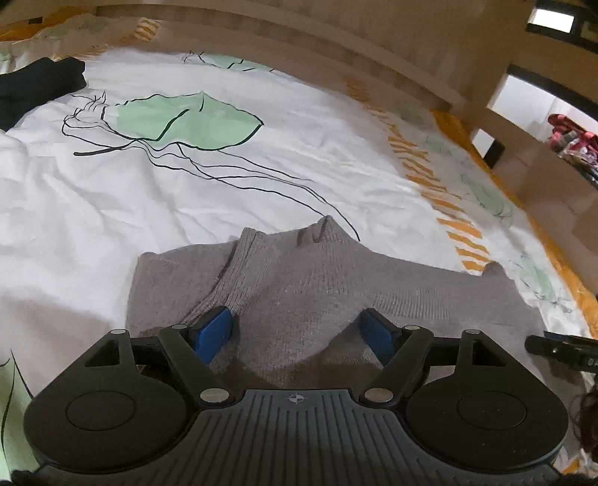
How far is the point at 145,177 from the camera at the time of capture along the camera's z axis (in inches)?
8.22

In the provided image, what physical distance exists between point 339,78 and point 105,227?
96.7cm

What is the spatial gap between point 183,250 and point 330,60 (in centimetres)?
110.1

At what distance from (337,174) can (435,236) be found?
0.15 meters

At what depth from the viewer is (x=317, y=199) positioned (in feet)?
0.90

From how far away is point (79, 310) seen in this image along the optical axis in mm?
116

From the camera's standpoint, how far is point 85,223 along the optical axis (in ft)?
0.51

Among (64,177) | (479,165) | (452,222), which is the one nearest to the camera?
(64,177)

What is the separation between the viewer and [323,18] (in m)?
0.81

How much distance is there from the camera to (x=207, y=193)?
8.83 inches

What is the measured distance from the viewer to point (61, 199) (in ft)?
0.52

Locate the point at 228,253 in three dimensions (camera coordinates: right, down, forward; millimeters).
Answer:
(-39, 2, 160)

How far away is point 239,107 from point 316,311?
1.359 ft

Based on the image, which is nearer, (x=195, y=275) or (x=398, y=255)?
(x=195, y=275)

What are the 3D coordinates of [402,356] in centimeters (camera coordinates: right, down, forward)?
(3.3, 3.3, 7.6)

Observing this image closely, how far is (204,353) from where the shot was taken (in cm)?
9.9

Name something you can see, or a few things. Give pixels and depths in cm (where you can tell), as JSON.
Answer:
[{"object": "grey knitted sweater", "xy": [299, 276], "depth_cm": 14.9}, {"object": "dark garment", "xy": [33, 86]}, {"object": "white bedspread", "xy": [93, 210], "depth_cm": 16.5}]

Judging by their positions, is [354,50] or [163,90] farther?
[354,50]
